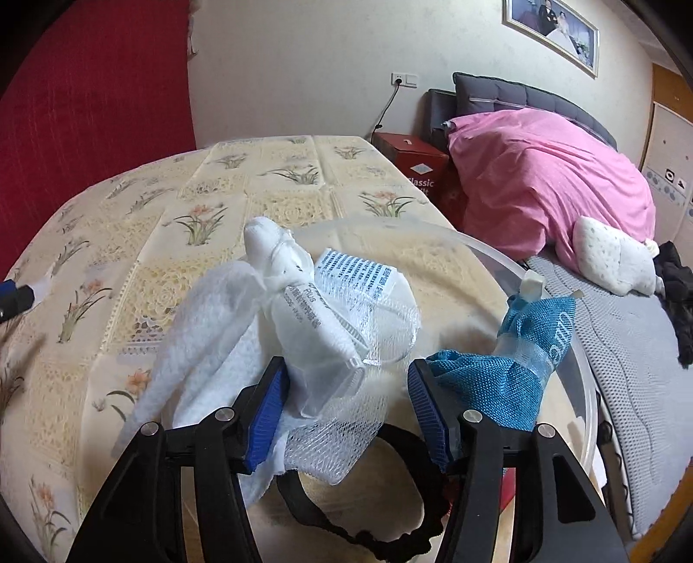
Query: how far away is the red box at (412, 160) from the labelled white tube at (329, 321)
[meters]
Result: 1.282 meters
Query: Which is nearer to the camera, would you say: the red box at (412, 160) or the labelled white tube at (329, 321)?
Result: the labelled white tube
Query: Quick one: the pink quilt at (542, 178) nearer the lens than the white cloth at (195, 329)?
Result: no
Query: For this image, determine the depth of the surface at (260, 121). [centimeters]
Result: 138.7 centimeters
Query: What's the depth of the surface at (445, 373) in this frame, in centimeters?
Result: 9.8 centimeters
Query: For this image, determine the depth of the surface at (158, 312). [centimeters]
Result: 15.7 centimeters
